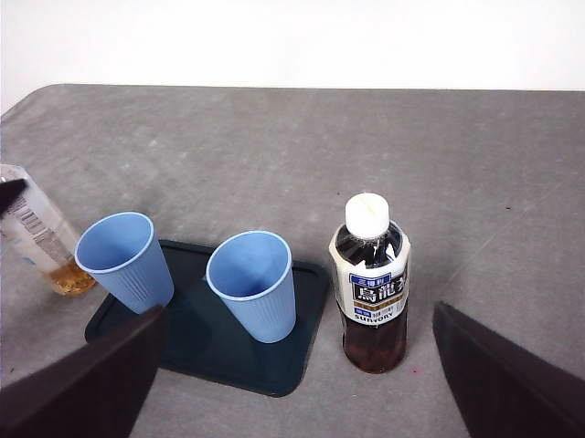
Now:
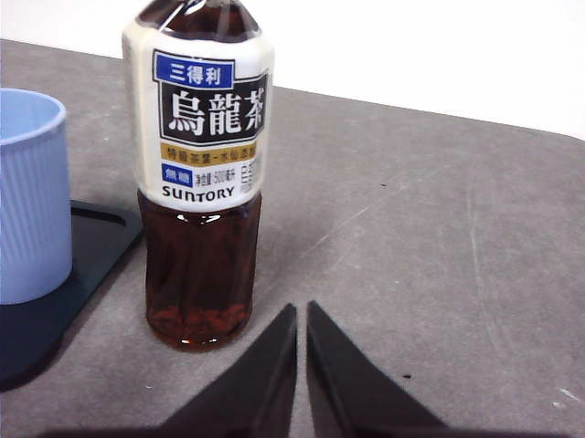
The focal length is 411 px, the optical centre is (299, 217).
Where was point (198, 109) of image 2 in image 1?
[373, 293]
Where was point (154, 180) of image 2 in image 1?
[350, 312]
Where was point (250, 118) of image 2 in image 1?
[400, 286]
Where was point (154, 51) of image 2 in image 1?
[350, 274]
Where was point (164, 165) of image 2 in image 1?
[355, 308]
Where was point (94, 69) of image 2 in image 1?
[259, 109]
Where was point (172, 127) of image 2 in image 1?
[359, 297]
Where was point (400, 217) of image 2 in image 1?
[521, 245]
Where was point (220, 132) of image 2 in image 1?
[384, 297]
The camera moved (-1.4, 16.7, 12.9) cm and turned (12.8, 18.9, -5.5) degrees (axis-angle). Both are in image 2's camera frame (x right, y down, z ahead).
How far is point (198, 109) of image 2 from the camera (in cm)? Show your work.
Same point in image 1: (373, 293)
Lens distortion: small
Without the rotation = (373, 293) rotated by (-12.8, -18.9, 5.5) degrees = (223, 395)
Disparity in y = 395 - 109 = 286 px
Pixels from centre = 395 - 217 = 178 px
Depth = (focal length * move down - pixels from centre * move ahead) / disparity = (411 * 16.7 - 178 * 12.9) / 286 = (6863.7 - 2296.2) / 286 = 4567.5 / 286 = 16.0 cm
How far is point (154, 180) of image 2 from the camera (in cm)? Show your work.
Same point in image 1: (350, 312)
Lens distortion: small
Without the rotation = (350, 312) rotated by (-12.8, -18.9, 5.5) degrees = (196, 417)
Disparity in y = 417 - 180 = 237 px
Pixels from centre = 417 - 217 = 200 px
Depth = (focal length * move down - pixels from centre * move ahead) / disparity = (411 * 16.7 - 200 * 12.9) / 237 = (6863.7 - 2580) / 237 = 4283.7 / 237 = 18.1 cm
